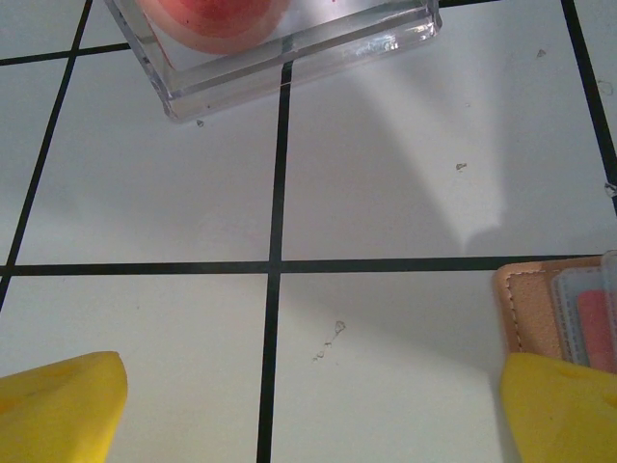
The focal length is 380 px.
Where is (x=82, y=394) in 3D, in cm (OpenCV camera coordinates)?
(-4.6, 3.3, 7.7)

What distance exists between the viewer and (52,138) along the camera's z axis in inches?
6.08

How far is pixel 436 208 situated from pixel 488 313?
33 millimetres

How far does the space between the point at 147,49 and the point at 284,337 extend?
10.7 cm

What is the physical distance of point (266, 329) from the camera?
113 millimetres

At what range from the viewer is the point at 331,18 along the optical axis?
0.135m

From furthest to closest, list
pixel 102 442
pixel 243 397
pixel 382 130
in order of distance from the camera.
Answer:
pixel 382 130, pixel 243 397, pixel 102 442

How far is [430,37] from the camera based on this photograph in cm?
13.7

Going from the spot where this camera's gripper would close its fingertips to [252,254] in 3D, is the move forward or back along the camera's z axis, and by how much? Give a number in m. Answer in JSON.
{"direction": "forward", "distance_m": 0.028}

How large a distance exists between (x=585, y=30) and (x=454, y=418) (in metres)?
0.131

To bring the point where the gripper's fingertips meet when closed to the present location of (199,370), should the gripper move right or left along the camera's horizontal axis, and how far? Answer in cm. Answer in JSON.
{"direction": "left", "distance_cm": 3.3}

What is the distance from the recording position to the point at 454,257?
11.0 centimetres

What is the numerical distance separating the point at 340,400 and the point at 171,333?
55 mm

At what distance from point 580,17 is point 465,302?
107 mm

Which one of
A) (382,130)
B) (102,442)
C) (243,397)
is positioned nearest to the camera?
(102,442)

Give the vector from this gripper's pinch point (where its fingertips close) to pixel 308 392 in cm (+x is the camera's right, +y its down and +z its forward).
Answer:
(-0.1, 0.9, 1.1)

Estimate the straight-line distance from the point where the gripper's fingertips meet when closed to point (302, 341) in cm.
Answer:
1.6

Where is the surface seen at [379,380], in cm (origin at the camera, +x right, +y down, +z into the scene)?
(2.0, 4.0, 10.3)

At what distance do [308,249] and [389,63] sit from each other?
0.074m

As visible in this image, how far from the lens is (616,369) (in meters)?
0.089

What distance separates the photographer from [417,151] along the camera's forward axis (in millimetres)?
123

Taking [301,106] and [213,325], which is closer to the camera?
[213,325]

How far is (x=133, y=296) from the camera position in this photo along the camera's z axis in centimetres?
12.4

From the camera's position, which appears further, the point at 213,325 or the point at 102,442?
the point at 213,325

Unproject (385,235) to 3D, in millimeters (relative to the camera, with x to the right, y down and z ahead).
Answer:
(24, 1, 116)

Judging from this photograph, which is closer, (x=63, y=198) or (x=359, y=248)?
(x=359, y=248)

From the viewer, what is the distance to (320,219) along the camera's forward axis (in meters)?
0.121
